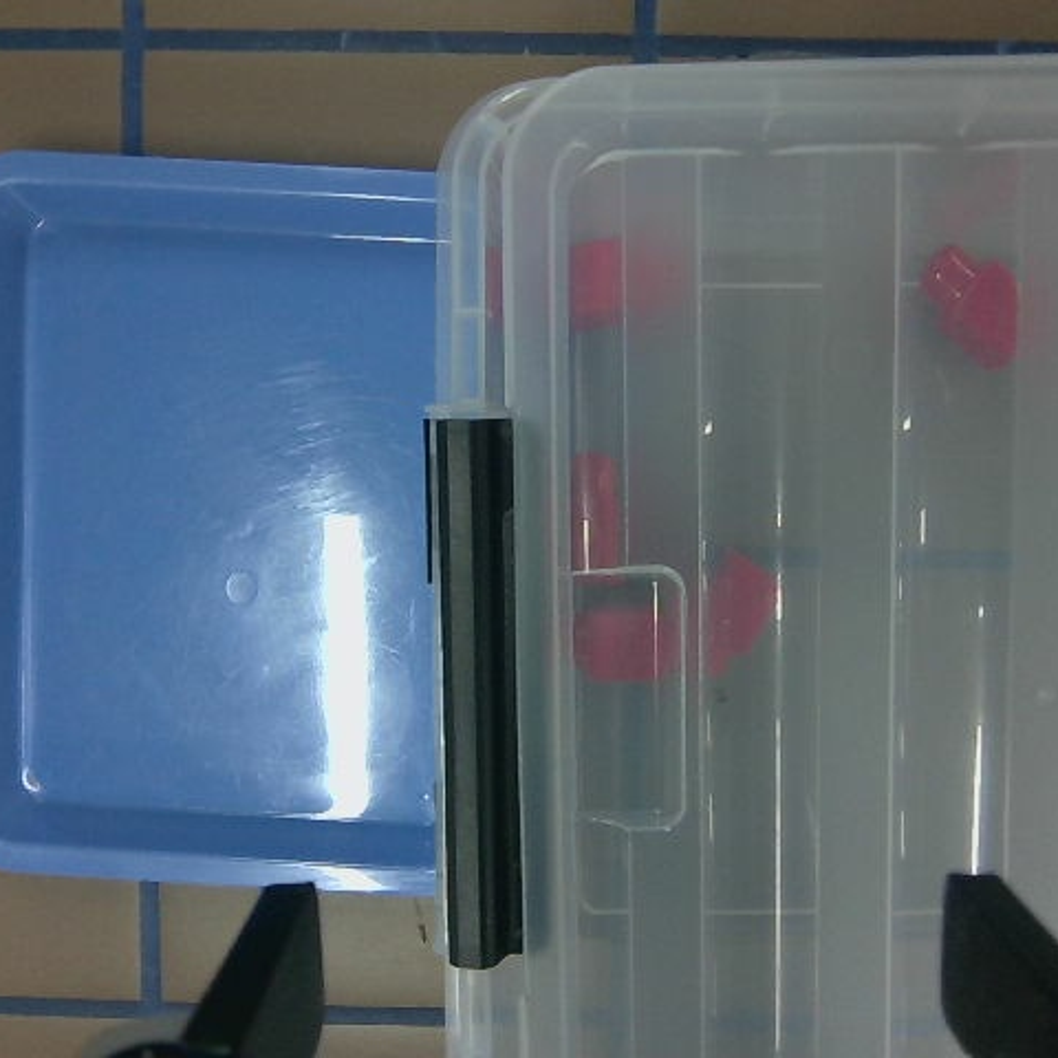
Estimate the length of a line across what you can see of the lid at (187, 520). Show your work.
Actual size ≈ 32.2 cm
Opposite edges: (187, 162), (187, 878)
Apparent size = 878 − 162 = 716 px
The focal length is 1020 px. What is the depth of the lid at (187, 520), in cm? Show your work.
Depth = focal length × actual size ÷ apparent size = 1020 × 32.2 ÷ 716 = 45.9 cm
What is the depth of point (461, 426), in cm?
30.0
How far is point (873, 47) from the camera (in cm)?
46.4
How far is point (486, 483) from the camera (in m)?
0.303
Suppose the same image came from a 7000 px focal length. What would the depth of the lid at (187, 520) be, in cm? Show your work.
Depth = focal length × actual size ÷ apparent size = 7000 × 32.2 ÷ 716 = 314.8 cm
